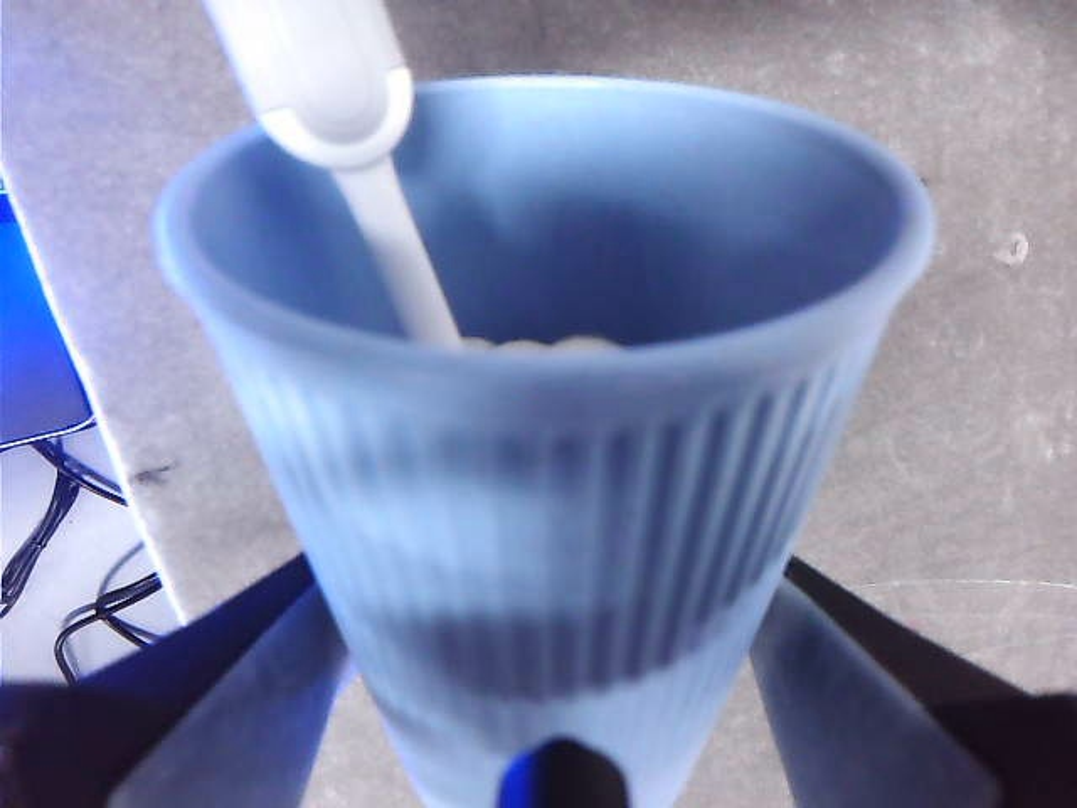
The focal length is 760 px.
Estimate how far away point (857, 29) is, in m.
0.23
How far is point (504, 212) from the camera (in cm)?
11.8
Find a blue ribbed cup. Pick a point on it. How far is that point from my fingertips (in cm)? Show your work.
Where the fingertips would meet: pixel (551, 547), depth ~ 13.4 cm
Blue ribbed cup: pixel (547, 537), depth ~ 6.5 cm
Forward = object depth - fingertip depth = 6.5 - 13.4 = -6.9 cm
Right of the fingertips ~ 0.0 cm
Down from the fingertips ~ -1.4 cm
Distance = sqrt(forward**2 + right**2 + down**2) = sqrt((-6.9)**2 + 0.0**2 + (-1.4)**2) = 7.0 cm
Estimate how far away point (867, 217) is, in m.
0.08
